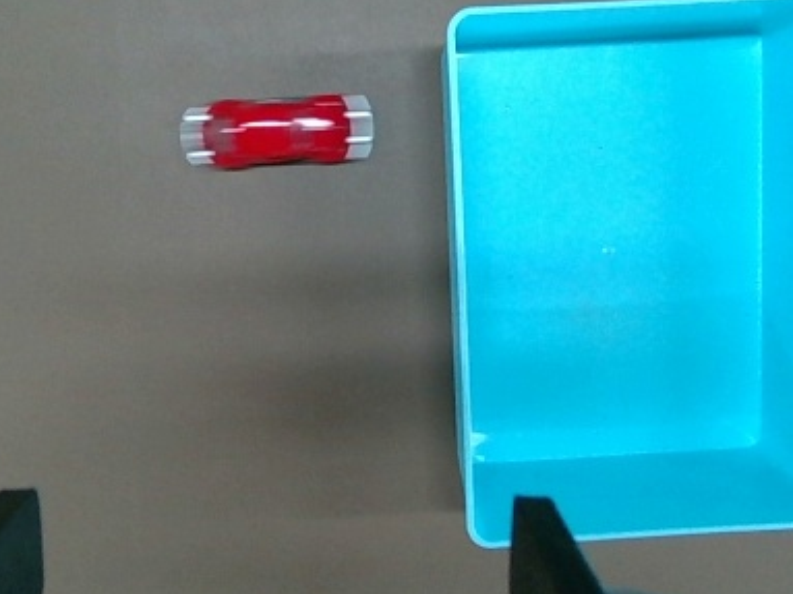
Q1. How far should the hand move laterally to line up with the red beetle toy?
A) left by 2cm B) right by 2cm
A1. A)

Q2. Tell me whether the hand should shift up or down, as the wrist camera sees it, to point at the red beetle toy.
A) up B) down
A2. A)

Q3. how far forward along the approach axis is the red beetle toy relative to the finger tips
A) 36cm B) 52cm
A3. A)

